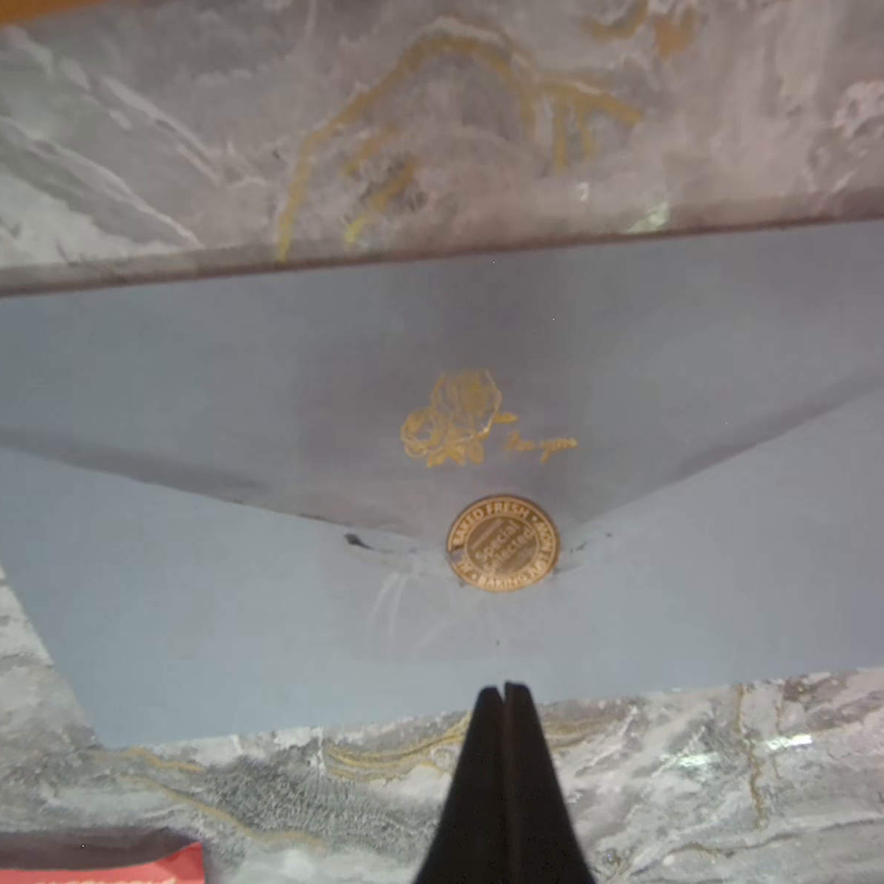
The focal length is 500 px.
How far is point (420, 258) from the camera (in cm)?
9.0
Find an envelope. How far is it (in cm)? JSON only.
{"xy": [219, 452], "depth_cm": 10.1}
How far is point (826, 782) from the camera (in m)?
0.16
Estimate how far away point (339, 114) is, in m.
0.08
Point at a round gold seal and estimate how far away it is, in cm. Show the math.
Pixel: (504, 544)
Edge pixels: (447, 543), (558, 543)
Size in the image = 558 − 447 = 111 px
Physical size ≈ 2.5 cm
Depth = focal length × physical size / size in the image = 500 × 2.5 / 111 = 11.3 cm
